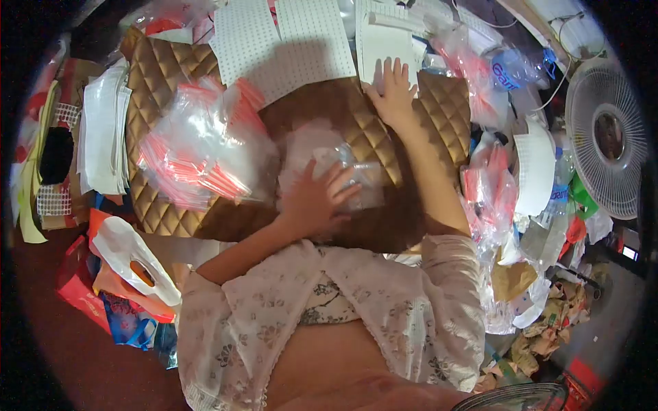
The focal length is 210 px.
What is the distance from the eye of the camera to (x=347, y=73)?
1.163 feet

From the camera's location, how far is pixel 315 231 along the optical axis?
1.162 feet

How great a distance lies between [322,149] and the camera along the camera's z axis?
36.1 cm

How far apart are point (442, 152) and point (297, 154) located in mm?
309

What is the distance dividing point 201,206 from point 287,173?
181 millimetres

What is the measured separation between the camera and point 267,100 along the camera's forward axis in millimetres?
339

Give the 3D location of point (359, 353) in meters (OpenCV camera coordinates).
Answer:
(0.026, 0.138, 0.168)

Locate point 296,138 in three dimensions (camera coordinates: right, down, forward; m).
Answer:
(-0.063, -0.127, 0.355)

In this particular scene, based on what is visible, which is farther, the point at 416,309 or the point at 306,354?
the point at 416,309

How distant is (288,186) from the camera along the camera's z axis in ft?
1.170

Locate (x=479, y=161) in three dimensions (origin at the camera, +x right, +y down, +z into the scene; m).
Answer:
(0.343, -0.114, 0.397)

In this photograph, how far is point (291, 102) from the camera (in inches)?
13.64

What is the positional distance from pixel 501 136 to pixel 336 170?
1.438 ft

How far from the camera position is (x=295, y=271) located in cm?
25.5

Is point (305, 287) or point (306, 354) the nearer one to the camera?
point (306, 354)

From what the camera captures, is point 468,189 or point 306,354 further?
point 468,189

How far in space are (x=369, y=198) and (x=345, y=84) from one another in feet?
0.760

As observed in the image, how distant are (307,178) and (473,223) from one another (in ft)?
1.195

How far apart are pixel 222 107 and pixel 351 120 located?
0.243 metres

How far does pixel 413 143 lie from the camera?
0.303 m

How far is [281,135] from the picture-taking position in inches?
13.83

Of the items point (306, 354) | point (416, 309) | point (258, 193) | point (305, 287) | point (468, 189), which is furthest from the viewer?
point (468, 189)

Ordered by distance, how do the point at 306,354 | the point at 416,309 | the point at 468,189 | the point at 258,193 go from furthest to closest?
the point at 468,189
the point at 258,193
the point at 416,309
the point at 306,354
